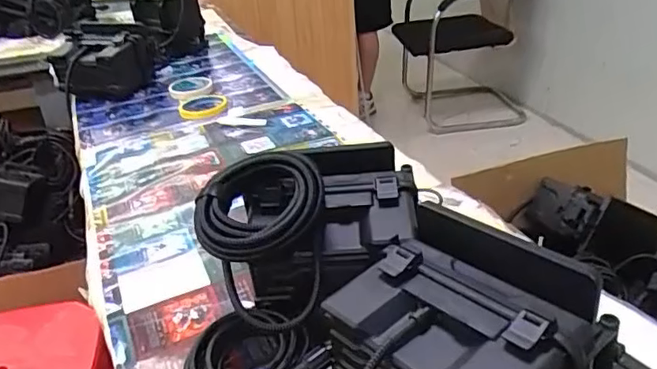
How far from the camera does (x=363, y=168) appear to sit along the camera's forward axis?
1.891 feet

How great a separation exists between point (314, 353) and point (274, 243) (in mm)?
96

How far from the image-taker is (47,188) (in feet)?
4.053

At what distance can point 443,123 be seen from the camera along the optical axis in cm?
269.7

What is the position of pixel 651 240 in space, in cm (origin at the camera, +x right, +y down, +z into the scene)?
(56.2, 9.7, 97.4)

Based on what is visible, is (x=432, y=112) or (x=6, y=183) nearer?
(x=6, y=183)

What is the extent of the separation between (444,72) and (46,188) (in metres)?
2.000

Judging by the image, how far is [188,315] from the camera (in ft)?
1.856

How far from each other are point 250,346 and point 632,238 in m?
0.739

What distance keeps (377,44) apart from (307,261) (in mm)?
2514

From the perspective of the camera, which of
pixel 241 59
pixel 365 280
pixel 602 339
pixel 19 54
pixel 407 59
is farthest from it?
pixel 407 59

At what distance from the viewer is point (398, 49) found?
282.1 centimetres

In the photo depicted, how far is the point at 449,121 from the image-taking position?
105.80 inches

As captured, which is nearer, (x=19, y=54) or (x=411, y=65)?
(x=19, y=54)

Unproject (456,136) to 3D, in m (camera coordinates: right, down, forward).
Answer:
(0.566, -0.215, 2.483)

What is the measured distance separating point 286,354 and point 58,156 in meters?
1.005

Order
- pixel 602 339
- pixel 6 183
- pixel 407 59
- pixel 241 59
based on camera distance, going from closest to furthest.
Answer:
pixel 602 339 → pixel 6 183 → pixel 241 59 → pixel 407 59

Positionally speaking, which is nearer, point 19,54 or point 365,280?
point 365,280

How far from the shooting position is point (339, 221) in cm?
53.7

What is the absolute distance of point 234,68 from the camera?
1.248 meters

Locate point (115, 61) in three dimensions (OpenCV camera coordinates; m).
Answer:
(-0.428, -0.249, 1.126)

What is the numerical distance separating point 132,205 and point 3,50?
3.629 feet

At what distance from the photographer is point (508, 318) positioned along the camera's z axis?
0.378 meters
